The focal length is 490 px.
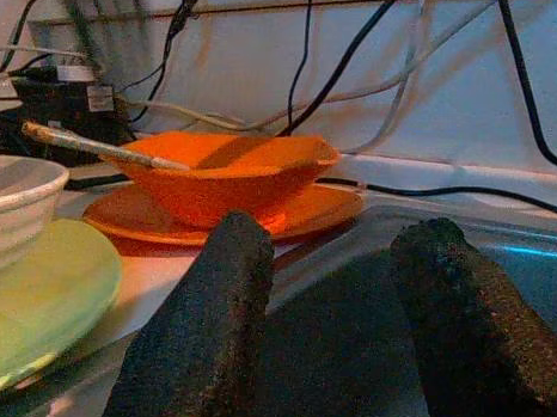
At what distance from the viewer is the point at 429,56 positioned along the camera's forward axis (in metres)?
0.441

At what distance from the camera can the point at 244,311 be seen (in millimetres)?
73

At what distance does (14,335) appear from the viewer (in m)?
0.207

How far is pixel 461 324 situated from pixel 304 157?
0.365 m

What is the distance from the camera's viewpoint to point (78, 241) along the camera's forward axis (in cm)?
30.5

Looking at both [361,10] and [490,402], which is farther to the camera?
[361,10]

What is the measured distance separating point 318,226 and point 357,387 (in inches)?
4.72

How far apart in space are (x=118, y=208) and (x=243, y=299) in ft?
1.121

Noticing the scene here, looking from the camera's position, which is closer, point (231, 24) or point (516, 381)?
point (516, 381)

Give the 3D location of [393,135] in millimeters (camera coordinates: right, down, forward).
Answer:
(118, -75, 485)

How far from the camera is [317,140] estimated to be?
43.1 cm

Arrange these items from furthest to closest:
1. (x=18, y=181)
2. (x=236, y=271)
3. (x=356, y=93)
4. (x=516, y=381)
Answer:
(x=356, y=93) > (x=18, y=181) > (x=236, y=271) > (x=516, y=381)

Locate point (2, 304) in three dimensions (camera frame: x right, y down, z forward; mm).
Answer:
(-133, 46, 239)

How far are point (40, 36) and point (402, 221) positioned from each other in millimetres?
683

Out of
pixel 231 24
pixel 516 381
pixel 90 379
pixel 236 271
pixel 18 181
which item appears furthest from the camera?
pixel 231 24

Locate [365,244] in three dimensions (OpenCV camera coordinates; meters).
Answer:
(0.066, 0.027, 0.362)

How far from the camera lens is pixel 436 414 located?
0.084 metres

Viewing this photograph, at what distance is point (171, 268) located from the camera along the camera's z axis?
309 mm

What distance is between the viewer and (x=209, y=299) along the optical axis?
0.072 meters

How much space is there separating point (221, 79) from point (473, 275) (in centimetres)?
54.6

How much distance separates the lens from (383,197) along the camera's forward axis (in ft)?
1.541

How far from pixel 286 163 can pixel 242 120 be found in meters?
0.157
